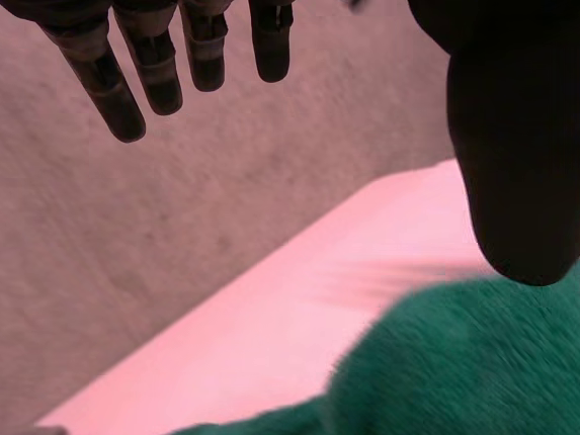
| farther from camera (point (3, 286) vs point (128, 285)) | point (128, 285) |
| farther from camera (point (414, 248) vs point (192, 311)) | point (192, 311) |
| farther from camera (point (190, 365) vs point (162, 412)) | point (190, 365) |
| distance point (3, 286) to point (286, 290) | 39.9 cm |
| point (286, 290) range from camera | 57.8 cm |
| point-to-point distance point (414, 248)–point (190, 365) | 32.4 cm |
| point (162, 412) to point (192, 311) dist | 27.9 cm |
